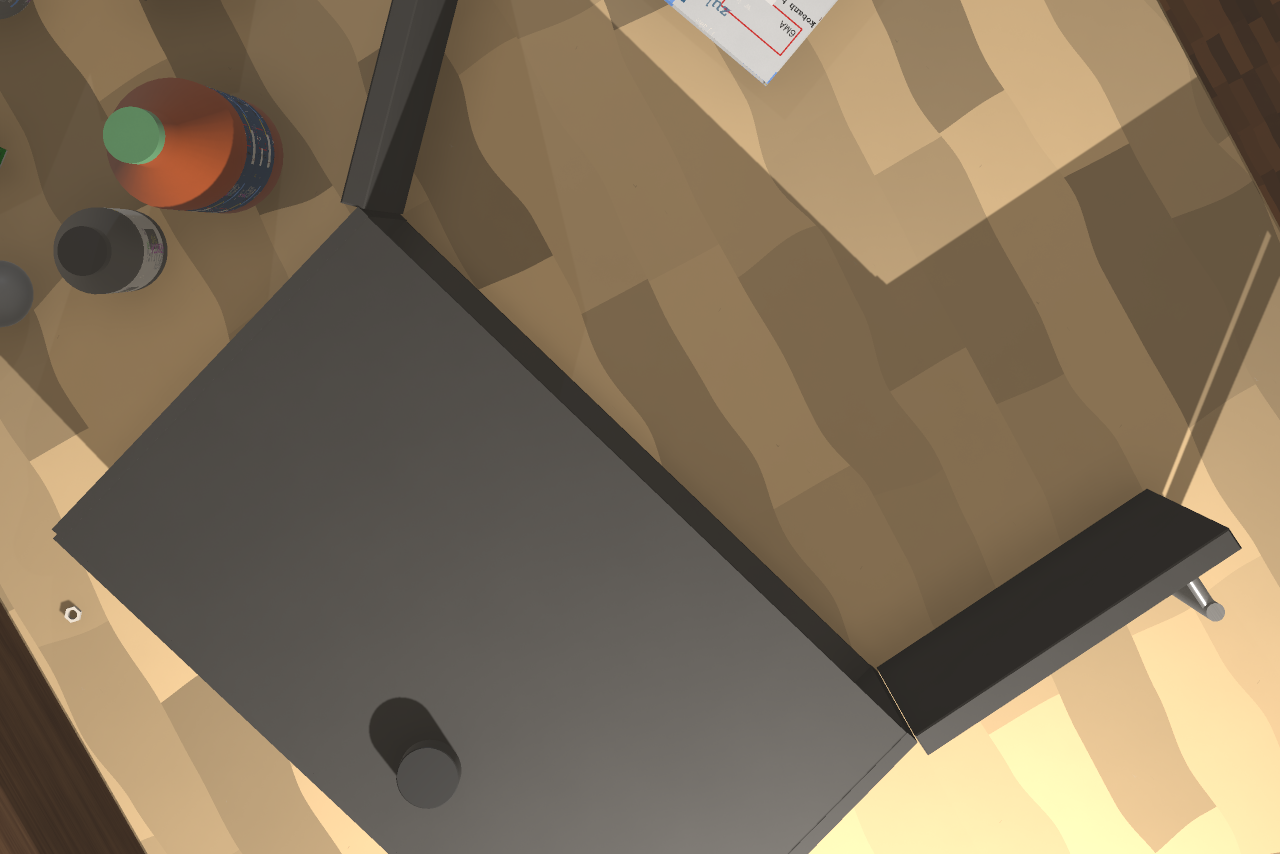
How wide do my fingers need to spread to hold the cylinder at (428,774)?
A gripper closing on the cylinder at (428,774) needs an opening of about 0.1 ft.
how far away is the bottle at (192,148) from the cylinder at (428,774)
Taking depth into account, the cylinder at (428,774) and the bottle at (192,148) are 1.2 ft apart.
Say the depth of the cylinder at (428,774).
The depth at the cylinder at (428,774) is 4.6 ft.
